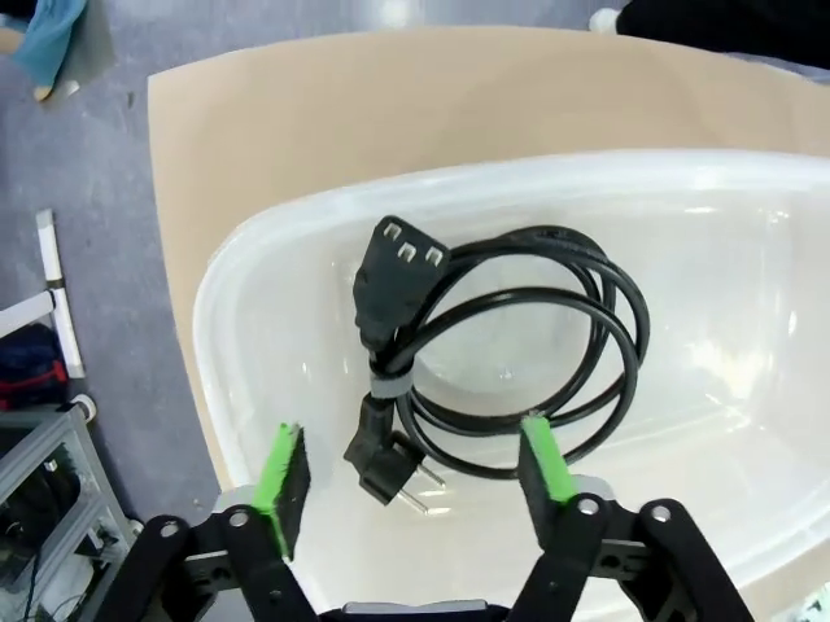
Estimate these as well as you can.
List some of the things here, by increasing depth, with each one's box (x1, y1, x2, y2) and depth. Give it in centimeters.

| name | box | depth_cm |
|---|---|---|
| black power cable | [354, 216, 650, 479] | 15.4 |
| white plastic tub | [195, 150, 830, 610] | 27.4 |

